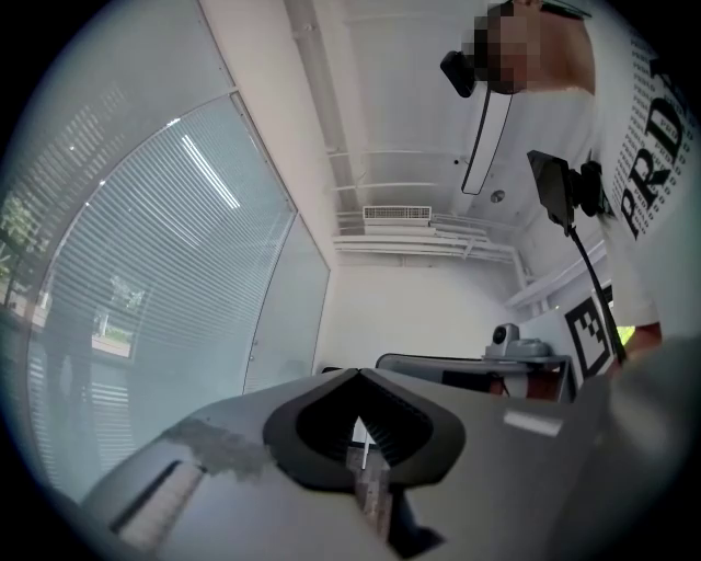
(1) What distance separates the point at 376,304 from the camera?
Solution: Approximately 2.62 m.
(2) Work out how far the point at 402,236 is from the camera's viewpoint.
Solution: 2.46 m or so.
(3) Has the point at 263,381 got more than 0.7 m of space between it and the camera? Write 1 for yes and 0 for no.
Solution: 1
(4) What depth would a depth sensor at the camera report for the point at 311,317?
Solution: Estimated at 2.10 m.
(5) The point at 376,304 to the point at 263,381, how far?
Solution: That's roughly 1.90 m.
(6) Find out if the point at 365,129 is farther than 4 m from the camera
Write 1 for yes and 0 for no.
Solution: 0
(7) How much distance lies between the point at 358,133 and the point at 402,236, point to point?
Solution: ~1.59 m
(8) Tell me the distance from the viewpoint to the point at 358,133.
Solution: Close to 1.70 m.
